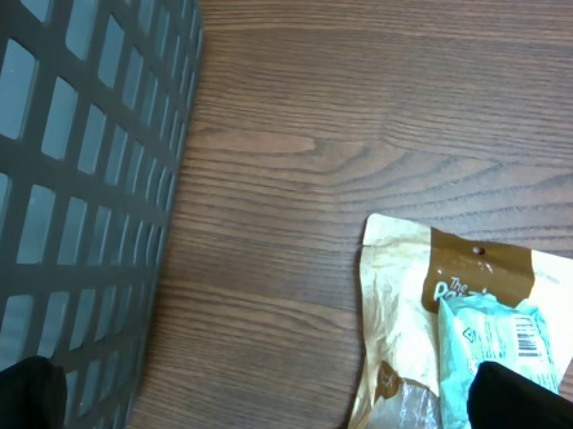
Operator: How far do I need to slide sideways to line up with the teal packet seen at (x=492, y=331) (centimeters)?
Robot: It comes to 13.8 centimeters to the right.
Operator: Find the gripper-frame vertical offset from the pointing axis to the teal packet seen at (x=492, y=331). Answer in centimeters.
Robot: Shift 8.8 centimeters down.
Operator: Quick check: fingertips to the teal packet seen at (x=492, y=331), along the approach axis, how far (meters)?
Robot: 0.125 meters more.
